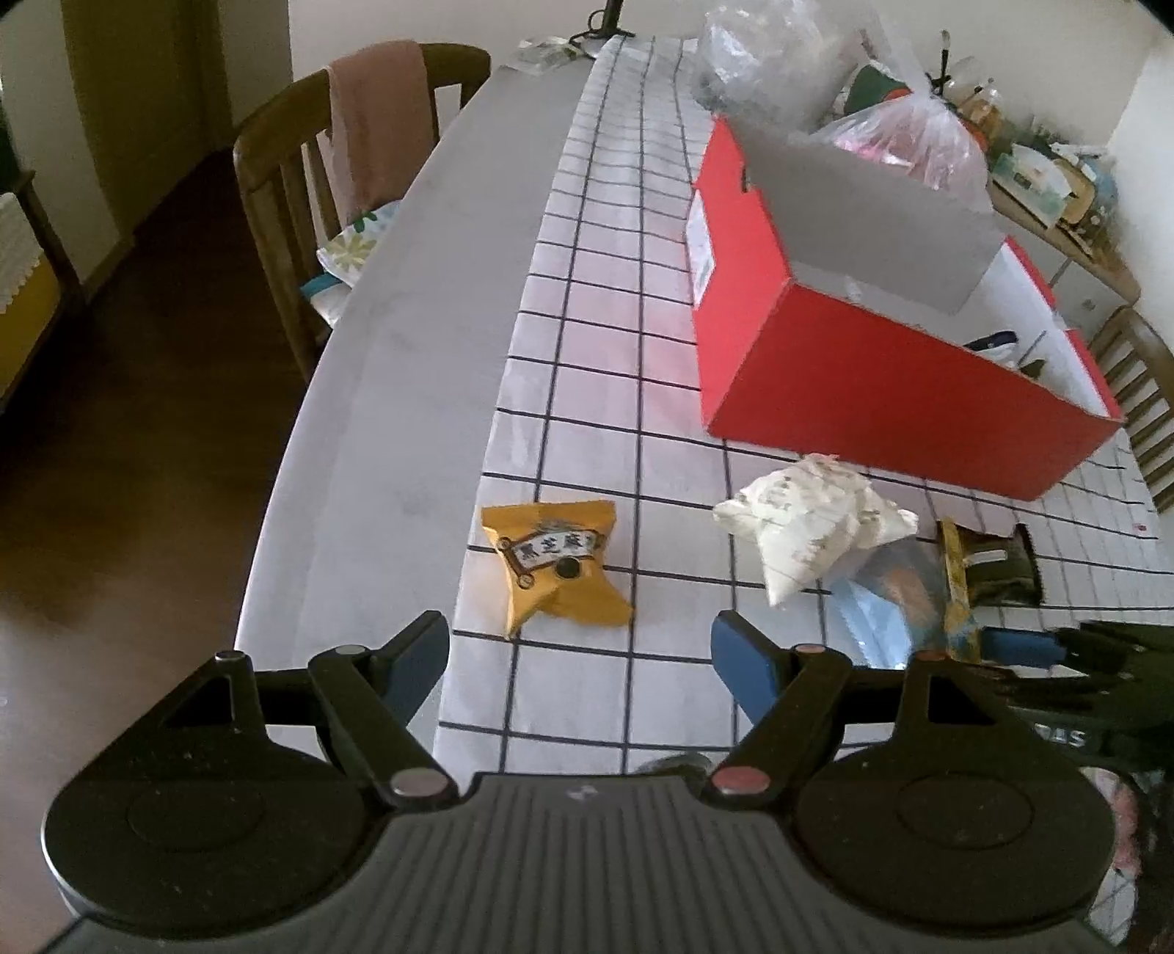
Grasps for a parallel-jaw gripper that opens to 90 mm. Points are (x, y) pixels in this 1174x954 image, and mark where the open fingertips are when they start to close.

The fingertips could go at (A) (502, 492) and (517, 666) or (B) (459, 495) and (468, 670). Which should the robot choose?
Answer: A

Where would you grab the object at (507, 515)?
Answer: [[470, 578], [634, 560]]

